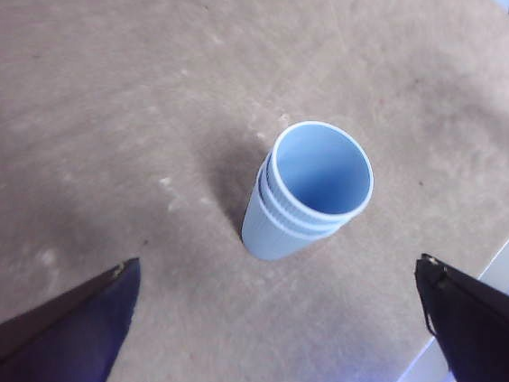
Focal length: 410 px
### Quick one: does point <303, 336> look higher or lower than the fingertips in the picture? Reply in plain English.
In the picture, point <303, 336> appears lower than the fingertips.

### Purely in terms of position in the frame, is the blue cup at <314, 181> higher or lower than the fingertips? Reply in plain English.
In the frame, the blue cup at <314, 181> appears higher than the fingertips.

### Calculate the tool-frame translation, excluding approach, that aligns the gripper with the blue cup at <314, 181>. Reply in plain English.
Move the gripper 0.031 meters to the right and 0.060 meters down.

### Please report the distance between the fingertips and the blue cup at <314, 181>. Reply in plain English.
Around 0.267 meters to the blue cup at <314, 181>.

